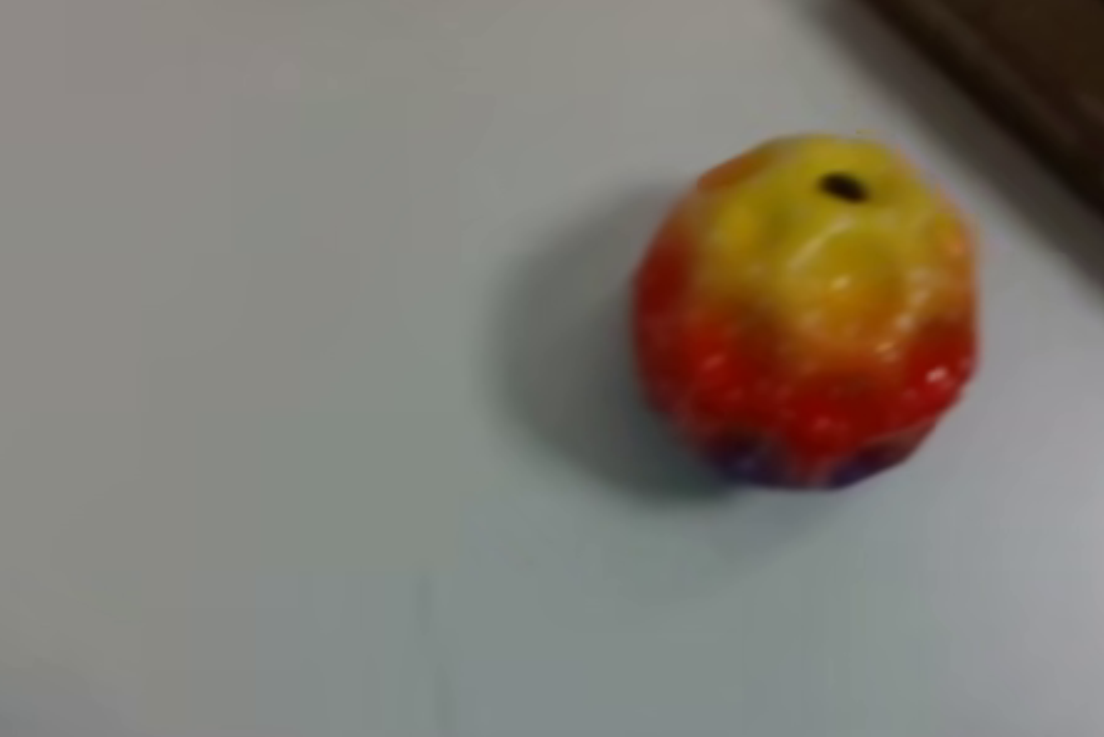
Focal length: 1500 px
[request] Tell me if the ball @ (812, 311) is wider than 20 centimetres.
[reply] No
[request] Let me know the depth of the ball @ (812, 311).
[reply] Somewhere near 26.9 centimetres.
